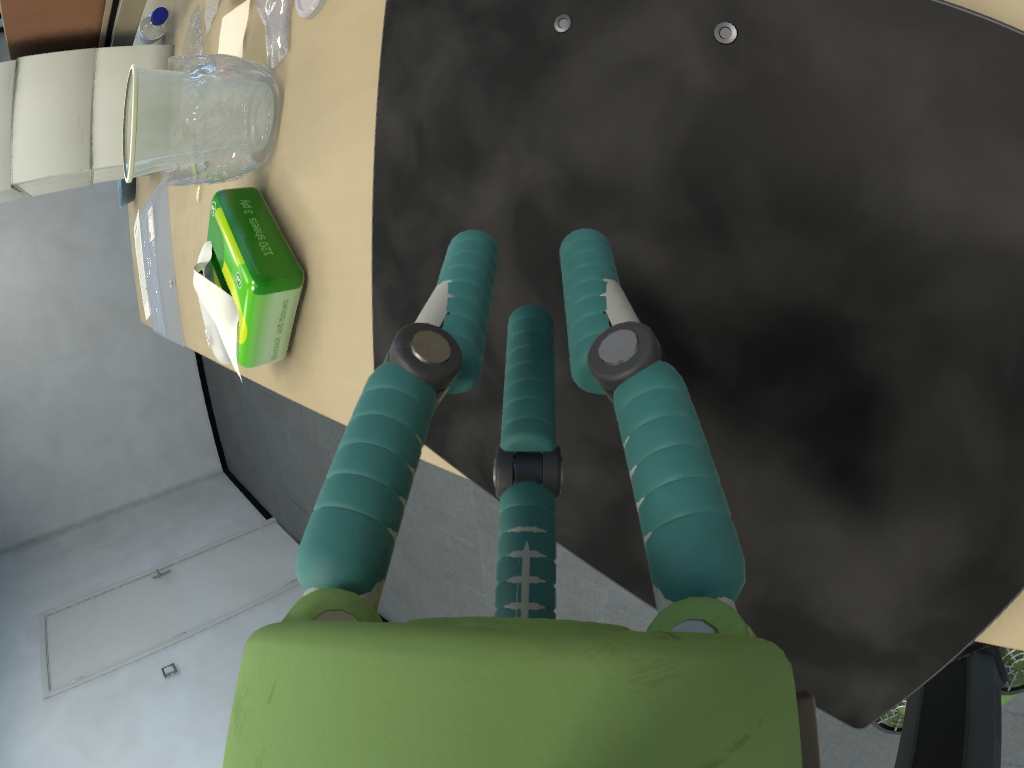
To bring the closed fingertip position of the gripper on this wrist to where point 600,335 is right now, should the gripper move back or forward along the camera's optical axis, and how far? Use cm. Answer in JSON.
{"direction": "back", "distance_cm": 3.6}

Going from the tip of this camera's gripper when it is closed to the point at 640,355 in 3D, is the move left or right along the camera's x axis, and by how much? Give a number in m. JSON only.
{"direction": "right", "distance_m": 0.018}

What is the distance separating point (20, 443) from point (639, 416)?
4.808 metres

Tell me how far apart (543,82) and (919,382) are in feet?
0.484

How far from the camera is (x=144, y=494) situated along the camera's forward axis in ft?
11.470

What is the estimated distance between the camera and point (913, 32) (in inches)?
2.59

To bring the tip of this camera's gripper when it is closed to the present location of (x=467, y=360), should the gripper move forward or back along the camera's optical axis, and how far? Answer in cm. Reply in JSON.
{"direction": "back", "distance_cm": 3.3}

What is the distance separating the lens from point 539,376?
0.126 meters

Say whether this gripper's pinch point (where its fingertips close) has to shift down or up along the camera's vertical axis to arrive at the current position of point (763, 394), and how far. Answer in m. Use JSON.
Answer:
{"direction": "down", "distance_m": 0.026}

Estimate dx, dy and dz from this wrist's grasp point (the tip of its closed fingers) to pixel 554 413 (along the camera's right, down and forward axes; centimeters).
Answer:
(0.6, 3.0, -0.6)

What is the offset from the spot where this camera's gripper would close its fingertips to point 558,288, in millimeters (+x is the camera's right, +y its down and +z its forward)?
(12, -11, 42)

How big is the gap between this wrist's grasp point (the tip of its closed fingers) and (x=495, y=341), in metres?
0.074

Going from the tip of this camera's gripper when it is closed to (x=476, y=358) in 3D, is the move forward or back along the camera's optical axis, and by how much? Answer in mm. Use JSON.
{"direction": "back", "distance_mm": 31}

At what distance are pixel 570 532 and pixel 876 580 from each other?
0.129 metres

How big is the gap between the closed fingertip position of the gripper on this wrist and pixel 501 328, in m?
0.069

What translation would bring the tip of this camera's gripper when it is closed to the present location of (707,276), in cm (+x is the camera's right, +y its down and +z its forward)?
(5.2, -0.9, 0.3)

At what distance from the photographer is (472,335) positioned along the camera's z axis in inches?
3.90

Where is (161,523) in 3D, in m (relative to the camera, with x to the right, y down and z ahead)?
(-2.879, 1.146, 3.164)

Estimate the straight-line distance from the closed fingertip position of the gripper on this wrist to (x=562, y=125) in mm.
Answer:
66

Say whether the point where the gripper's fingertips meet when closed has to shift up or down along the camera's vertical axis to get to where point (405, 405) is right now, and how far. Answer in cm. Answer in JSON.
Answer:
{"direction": "down", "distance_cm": 2.6}
